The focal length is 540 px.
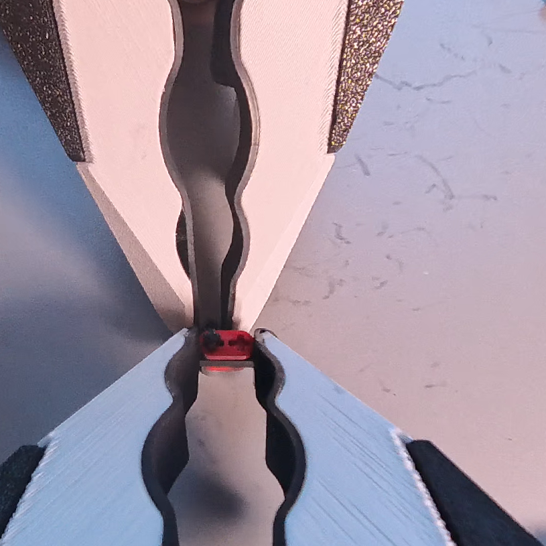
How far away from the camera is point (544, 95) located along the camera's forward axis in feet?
0.743

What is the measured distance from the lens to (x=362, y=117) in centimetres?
21.5

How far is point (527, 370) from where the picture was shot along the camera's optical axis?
18.2 cm

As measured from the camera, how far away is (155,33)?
0.132m

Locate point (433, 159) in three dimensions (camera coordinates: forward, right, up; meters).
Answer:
(0.211, 0.056, 0.036)

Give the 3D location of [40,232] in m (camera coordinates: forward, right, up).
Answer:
(0.184, -0.079, 0.012)

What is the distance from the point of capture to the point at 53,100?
131mm

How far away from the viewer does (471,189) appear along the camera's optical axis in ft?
0.679

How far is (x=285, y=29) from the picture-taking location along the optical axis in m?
0.138

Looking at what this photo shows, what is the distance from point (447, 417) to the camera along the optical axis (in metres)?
0.172

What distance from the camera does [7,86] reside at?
20.5cm
